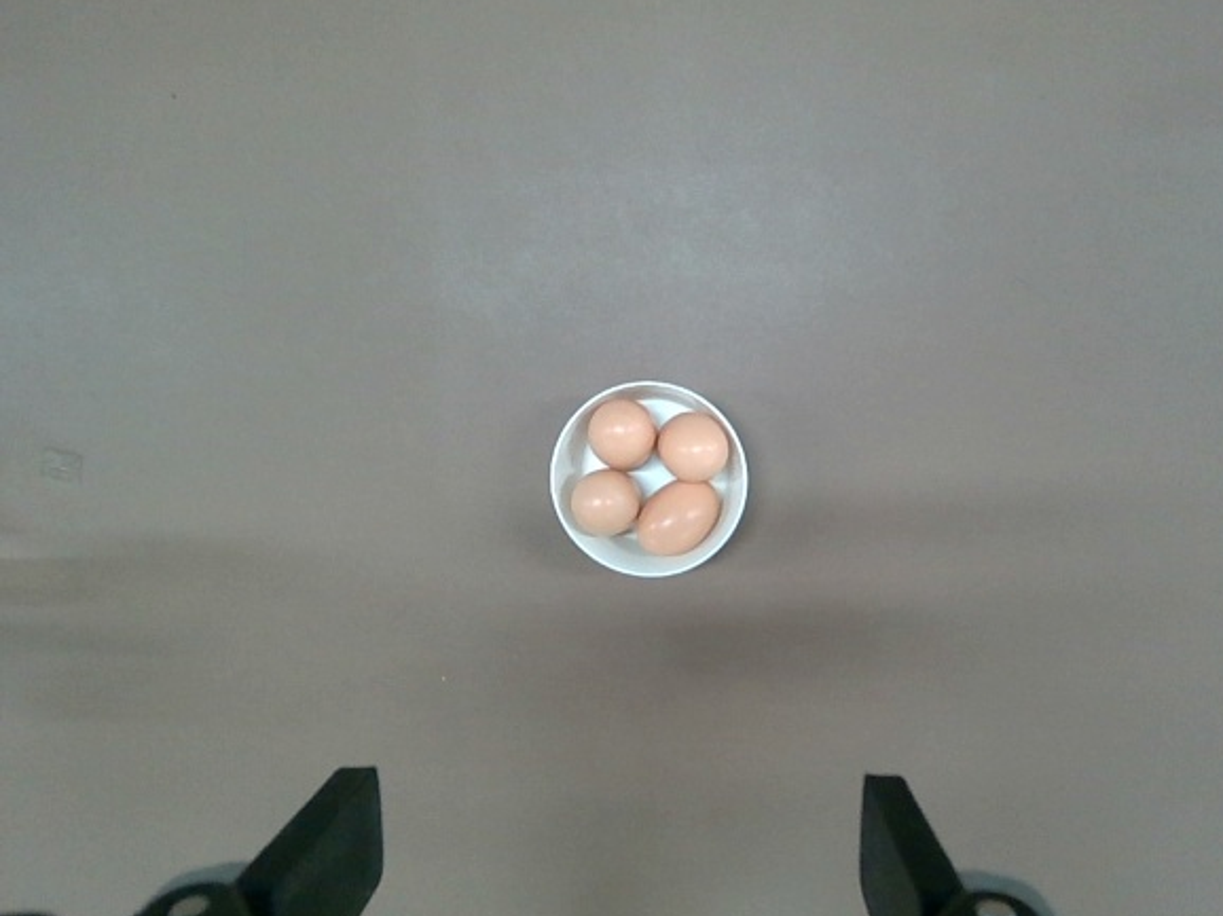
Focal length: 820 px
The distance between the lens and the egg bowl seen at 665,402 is 51.1 cm.
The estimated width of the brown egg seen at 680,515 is 5.5 cm.
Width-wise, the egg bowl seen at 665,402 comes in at 11.9 cm.
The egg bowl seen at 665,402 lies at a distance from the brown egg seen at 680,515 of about 7.2 cm.
